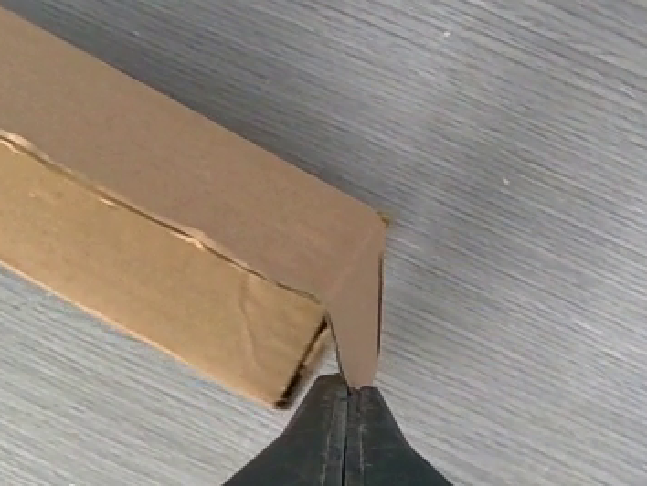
In camera coordinates, the spot at (x=53, y=190) has a depth of 14.6 centimeters.
The distance from the camera to the spot at (x=415, y=103) is 25.0 centimeters.
The spot at (x=298, y=158) sits 25.7 centimeters from the camera.
The image puts the spot at (x=125, y=170) at a depth of 15.0 centimeters.
